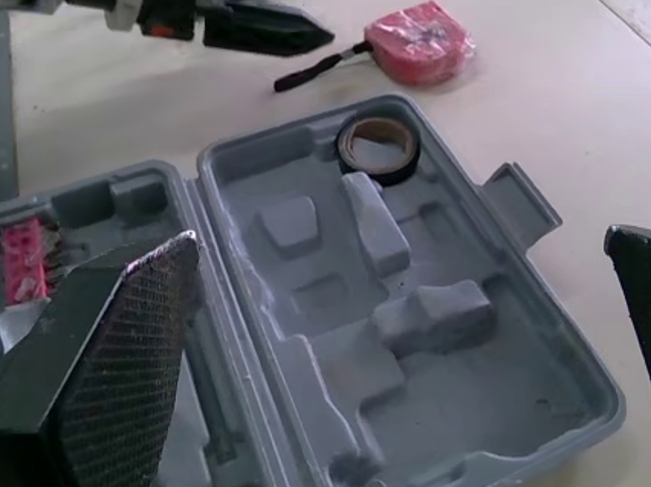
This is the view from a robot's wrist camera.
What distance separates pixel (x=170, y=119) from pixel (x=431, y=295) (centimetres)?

Roughly 18.2 cm

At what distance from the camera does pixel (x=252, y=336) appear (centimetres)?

Roughly 24.6 cm

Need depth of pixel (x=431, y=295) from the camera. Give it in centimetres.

Roughly 25.4 cm

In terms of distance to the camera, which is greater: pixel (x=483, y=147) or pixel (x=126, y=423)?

Pixel (x=483, y=147)

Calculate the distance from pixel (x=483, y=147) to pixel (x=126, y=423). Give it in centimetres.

Roughly 28.0 cm

